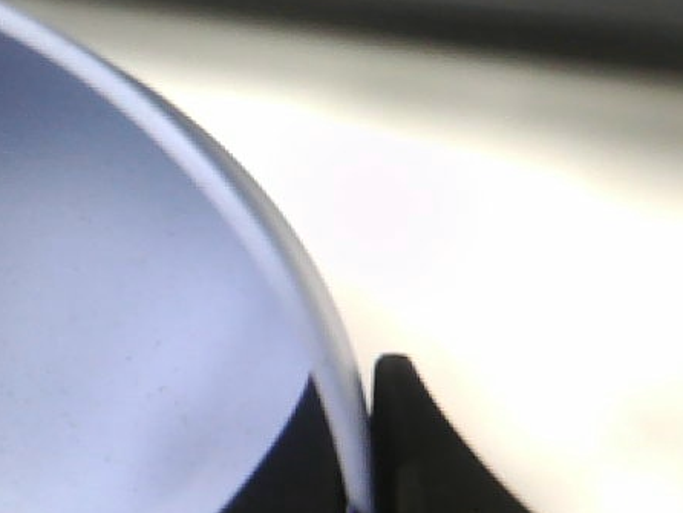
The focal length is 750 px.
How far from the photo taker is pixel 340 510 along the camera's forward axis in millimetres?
77

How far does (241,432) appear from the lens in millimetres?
143

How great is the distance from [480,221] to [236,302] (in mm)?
235

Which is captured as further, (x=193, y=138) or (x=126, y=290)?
(x=126, y=290)

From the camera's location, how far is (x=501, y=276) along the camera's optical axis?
36.5 cm

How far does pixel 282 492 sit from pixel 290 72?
0.309 metres

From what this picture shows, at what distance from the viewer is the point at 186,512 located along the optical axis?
0.488ft

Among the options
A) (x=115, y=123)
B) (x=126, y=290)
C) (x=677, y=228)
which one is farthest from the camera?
(x=677, y=228)

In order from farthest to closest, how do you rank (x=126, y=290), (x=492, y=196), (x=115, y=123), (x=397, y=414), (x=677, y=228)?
(x=492, y=196), (x=677, y=228), (x=126, y=290), (x=115, y=123), (x=397, y=414)

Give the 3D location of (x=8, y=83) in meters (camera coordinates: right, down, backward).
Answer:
(-0.054, -0.028, -0.124)

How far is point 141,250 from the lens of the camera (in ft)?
0.461

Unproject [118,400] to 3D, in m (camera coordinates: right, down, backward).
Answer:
(-0.044, 0.028, -0.151)

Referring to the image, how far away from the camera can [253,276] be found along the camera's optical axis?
13.4cm

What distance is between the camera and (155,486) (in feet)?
0.494

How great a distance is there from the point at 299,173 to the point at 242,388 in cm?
26.2

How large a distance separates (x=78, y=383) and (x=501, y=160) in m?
0.231

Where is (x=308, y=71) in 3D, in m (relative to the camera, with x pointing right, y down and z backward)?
(-0.016, -0.090, -0.360)

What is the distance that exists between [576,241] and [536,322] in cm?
5.2

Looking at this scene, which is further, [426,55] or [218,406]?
[426,55]

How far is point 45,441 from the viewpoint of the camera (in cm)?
15.4

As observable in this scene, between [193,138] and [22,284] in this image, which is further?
[22,284]

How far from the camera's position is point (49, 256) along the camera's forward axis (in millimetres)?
146

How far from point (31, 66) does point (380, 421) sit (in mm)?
78
